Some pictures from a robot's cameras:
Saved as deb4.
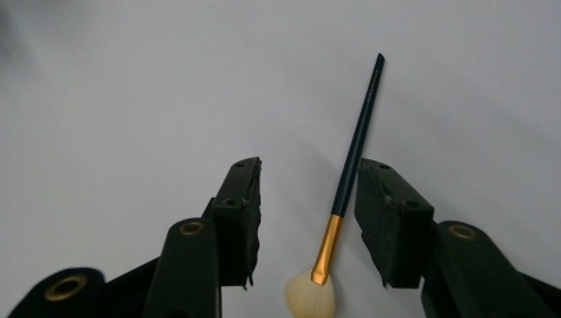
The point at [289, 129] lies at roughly 183 mm from the camera.
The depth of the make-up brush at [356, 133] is 171 mm.
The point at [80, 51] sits 255 mm from the camera.
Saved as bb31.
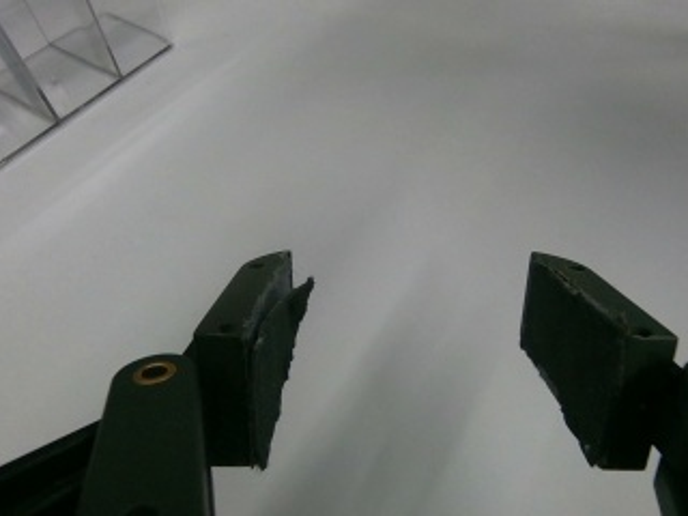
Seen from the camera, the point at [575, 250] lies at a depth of 207 mm.
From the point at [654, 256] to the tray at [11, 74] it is 300 mm.
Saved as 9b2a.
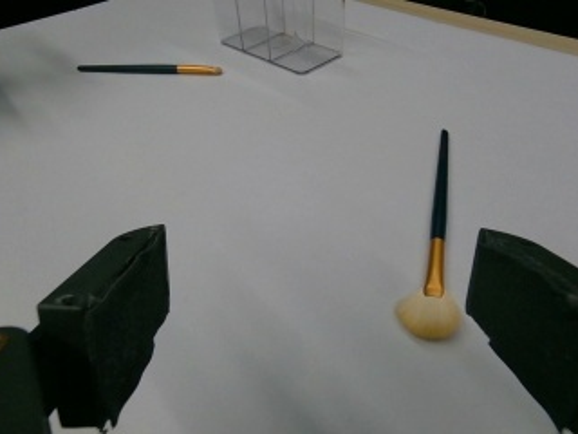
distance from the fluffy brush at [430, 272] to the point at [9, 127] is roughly 350 mm
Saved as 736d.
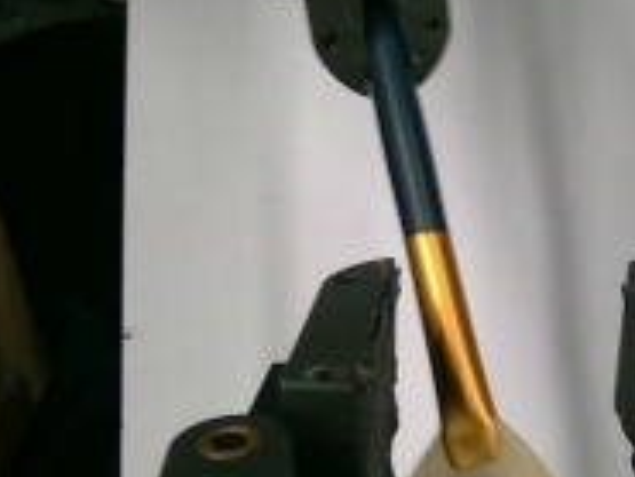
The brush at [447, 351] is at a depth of 111 mm.
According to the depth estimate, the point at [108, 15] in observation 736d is 413 mm from the camera.
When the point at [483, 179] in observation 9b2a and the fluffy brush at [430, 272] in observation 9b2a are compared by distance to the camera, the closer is the fluffy brush at [430, 272] in observation 9b2a.
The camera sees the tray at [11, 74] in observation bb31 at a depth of 212 mm.
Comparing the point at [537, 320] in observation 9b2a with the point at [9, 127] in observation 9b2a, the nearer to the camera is the point at [537, 320] in observation 9b2a.
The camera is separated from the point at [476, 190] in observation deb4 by 148 mm.
